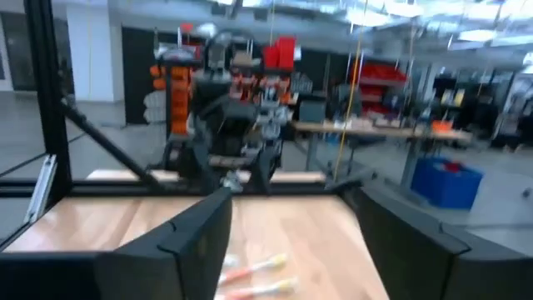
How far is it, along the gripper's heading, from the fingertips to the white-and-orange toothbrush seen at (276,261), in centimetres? 29.6
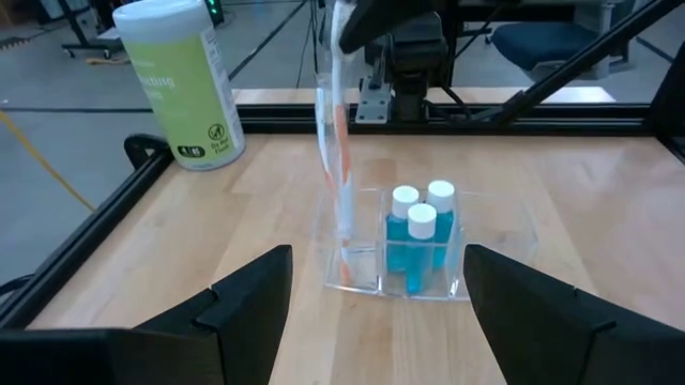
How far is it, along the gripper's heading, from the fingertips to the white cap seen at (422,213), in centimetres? 15.7
